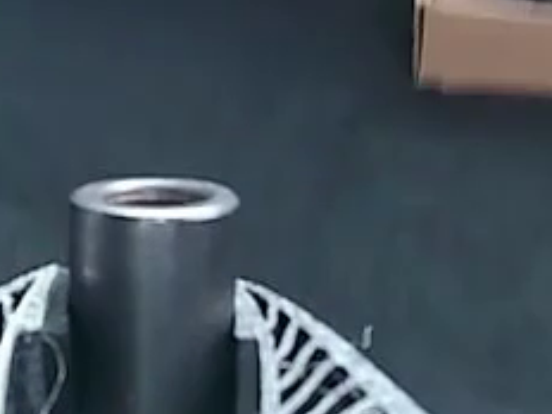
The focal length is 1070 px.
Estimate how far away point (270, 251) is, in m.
0.361
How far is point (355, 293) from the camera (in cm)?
34.8
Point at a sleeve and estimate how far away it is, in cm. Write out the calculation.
Pixel: (153, 393)
Endpoints: (72, 353), (236, 353)
Apparent size = 236 − 72 = 164 px
True size ≈ 1.9 cm
Distance from the camera = focal length × true size / apparent size = 1070 × 1.9 / 164 = 12.4 cm
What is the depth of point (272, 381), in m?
0.113
